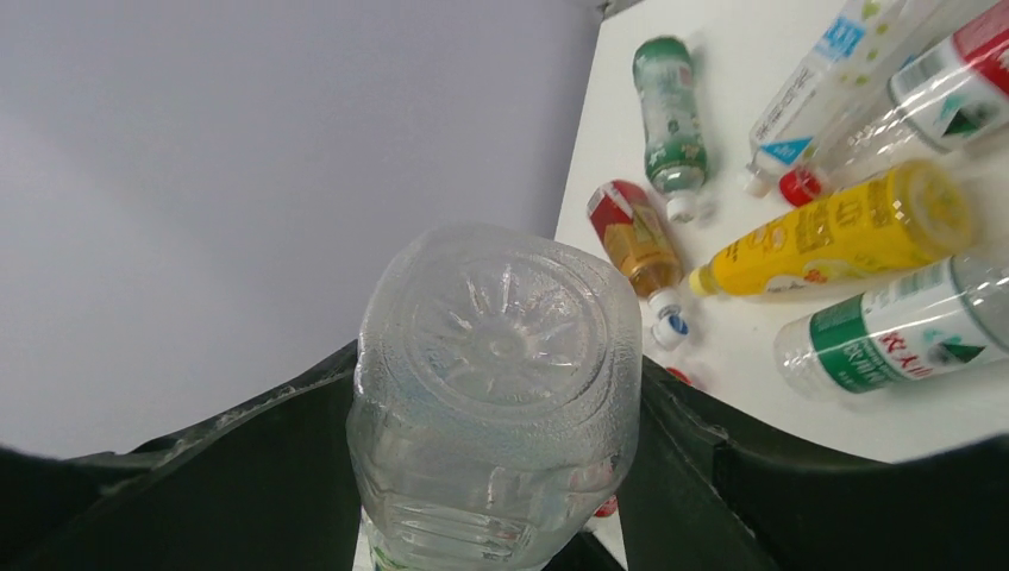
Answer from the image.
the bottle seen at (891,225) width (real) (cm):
5.7
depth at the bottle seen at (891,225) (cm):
31.3
